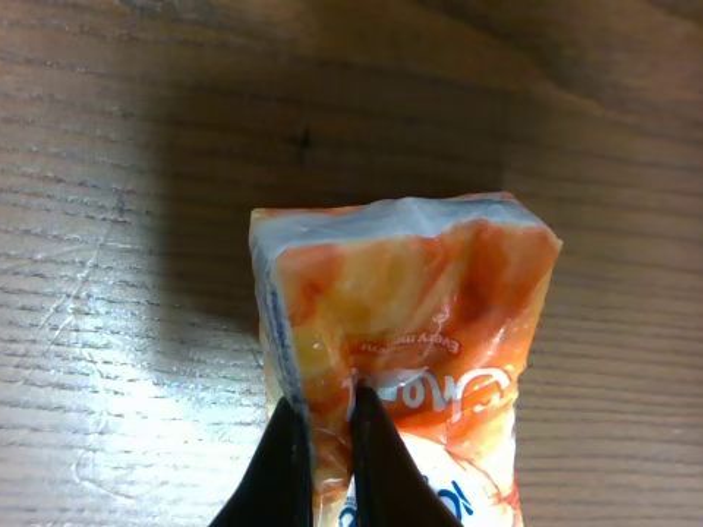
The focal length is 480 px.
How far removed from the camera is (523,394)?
125 millimetres

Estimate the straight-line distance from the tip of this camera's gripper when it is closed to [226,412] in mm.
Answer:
26

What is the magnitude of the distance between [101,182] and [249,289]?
36 millimetres

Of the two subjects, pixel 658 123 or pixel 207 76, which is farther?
pixel 658 123

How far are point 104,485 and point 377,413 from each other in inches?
2.85

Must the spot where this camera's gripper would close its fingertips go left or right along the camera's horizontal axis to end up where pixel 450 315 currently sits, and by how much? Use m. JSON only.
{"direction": "right", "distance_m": 0.023}

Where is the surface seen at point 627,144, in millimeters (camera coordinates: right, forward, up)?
(61, 110, 27)

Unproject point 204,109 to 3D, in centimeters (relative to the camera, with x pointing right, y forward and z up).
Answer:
(-2.8, 8.8, 2.9)

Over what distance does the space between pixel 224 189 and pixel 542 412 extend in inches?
3.89

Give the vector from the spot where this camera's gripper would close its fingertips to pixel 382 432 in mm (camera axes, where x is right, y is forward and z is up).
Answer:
(12, -19, 8)

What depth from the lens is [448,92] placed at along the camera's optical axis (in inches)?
3.83

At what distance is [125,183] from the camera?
8.9 cm

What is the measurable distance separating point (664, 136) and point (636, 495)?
104 millimetres

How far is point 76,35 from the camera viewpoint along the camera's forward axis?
8.0cm

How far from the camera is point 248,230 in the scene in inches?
3.81

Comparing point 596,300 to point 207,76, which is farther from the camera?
point 596,300

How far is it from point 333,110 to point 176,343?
0.193ft

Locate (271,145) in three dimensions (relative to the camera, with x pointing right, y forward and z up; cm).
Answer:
(-1.6, 9.3, 2.3)

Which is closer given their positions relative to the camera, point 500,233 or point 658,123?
point 500,233

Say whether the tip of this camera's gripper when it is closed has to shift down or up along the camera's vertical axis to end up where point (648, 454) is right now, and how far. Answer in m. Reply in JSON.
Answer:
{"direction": "down", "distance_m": 0.020}

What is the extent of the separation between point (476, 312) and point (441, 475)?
0.101ft

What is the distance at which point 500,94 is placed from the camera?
100 millimetres

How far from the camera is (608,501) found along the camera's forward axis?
0.472ft

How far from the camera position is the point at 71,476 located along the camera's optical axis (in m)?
0.10

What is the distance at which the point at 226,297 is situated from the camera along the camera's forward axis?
10.0cm
